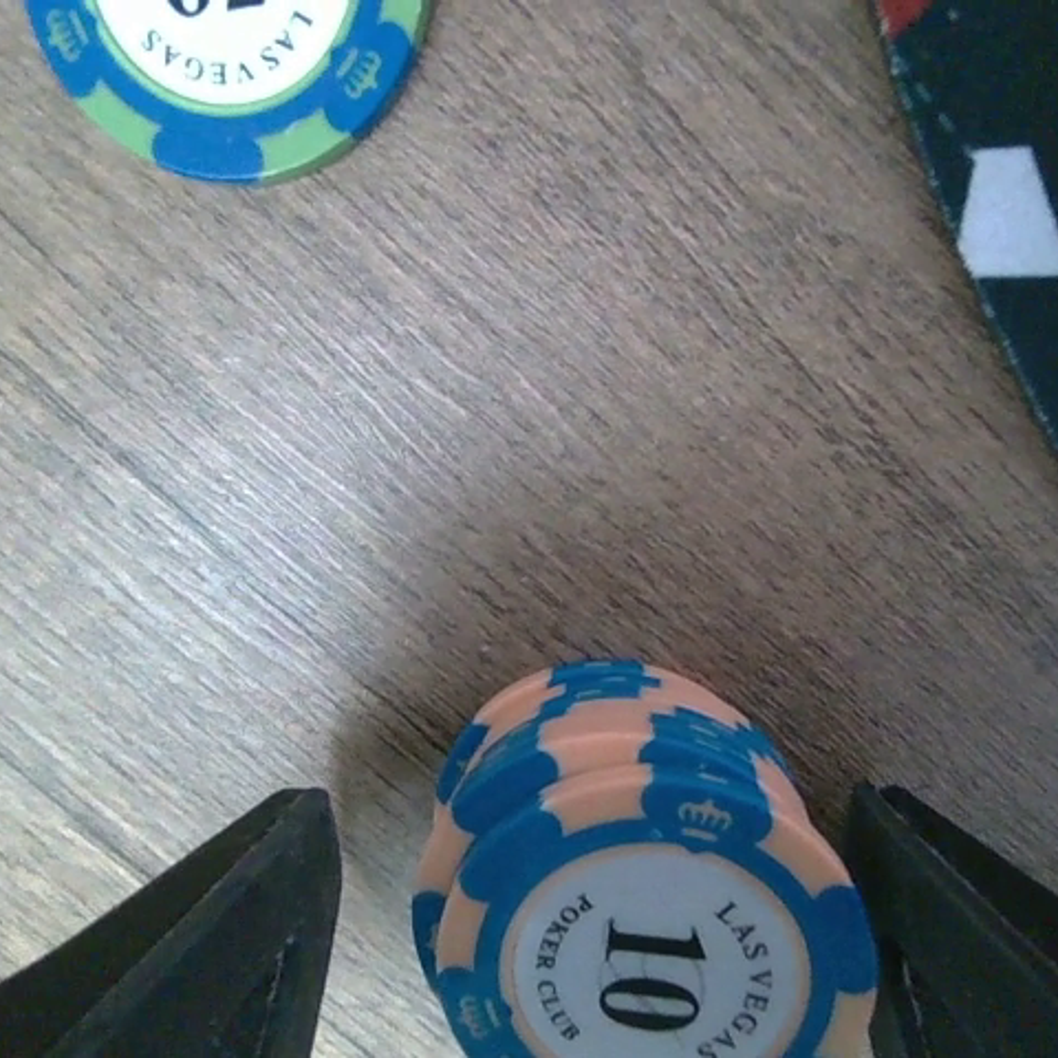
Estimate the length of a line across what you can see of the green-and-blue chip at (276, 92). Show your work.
Actual size ≈ 3.3 cm
Edges: (69, 92), (397, 92)
Size in the image = 397 - 69 = 328 px
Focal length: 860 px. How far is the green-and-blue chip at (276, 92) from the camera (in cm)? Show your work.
Depth = focal length · actual size / size in the image = 860 · 3.3 / 328 = 8.7 cm
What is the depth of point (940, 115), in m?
0.080
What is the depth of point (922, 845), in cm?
7.5
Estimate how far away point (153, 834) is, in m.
0.105
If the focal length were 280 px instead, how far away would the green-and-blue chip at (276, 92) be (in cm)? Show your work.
Depth = focal length · actual size / size in the image = 280 · 3.3 / 328 = 2.8 cm
